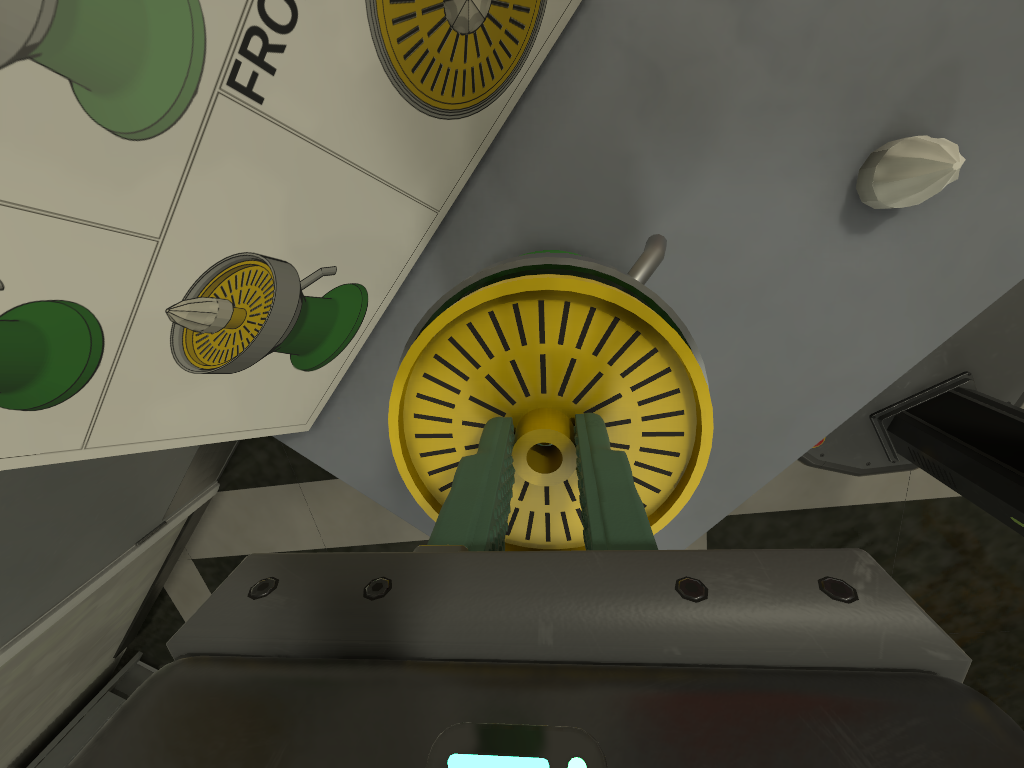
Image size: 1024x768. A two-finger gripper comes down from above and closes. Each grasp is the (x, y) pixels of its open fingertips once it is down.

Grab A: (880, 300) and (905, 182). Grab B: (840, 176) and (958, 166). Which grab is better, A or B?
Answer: B

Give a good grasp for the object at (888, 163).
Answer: [[886, 236], [914, 103]]

